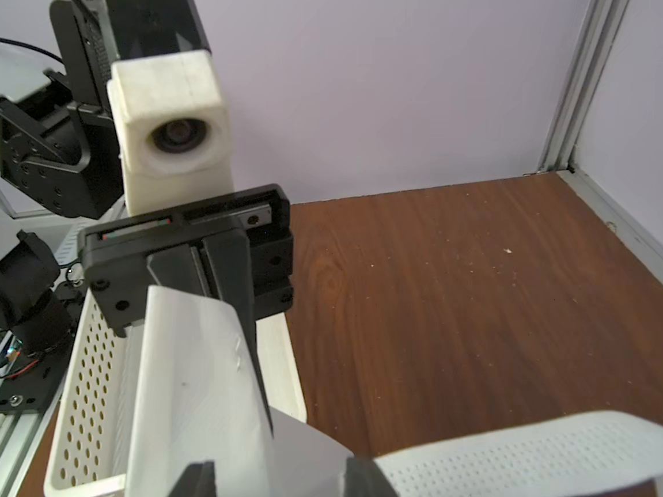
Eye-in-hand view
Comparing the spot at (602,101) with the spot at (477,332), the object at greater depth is the spot at (602,101).
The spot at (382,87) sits 60 centimetres from the camera.
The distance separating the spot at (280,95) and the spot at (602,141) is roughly 46 centimetres.
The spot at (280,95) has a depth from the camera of 58 centimetres.
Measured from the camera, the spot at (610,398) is 41 centimetres away.
